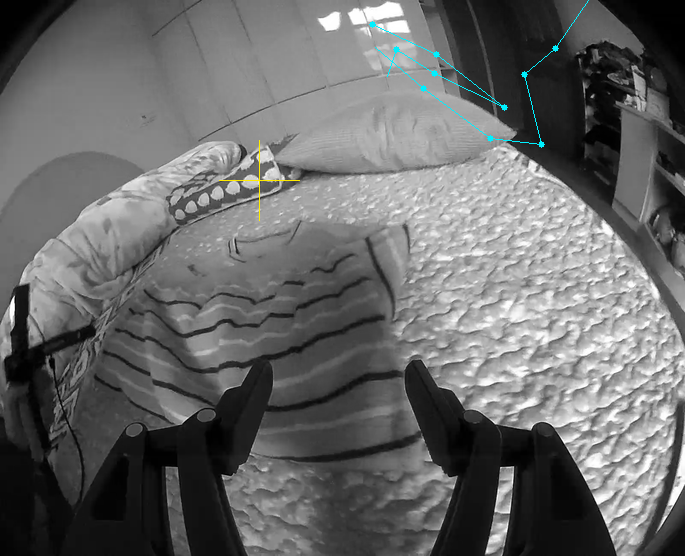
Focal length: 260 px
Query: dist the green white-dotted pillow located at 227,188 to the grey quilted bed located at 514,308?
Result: 53 cm
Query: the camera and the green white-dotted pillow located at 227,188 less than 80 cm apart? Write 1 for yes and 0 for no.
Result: 1
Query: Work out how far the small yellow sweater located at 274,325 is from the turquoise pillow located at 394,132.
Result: 33 cm
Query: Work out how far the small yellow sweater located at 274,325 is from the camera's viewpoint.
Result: 19 cm
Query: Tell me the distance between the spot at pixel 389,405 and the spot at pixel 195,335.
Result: 18 cm
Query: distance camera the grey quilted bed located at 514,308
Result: 17 cm
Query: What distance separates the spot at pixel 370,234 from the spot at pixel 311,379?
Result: 17 cm
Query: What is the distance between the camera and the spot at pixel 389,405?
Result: 13 cm
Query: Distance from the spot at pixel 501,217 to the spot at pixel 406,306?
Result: 17 cm
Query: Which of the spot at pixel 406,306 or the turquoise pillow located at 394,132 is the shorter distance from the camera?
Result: The spot at pixel 406,306
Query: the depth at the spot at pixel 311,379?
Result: 15 cm
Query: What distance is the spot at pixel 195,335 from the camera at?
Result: 21 cm
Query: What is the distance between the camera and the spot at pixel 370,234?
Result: 27 cm
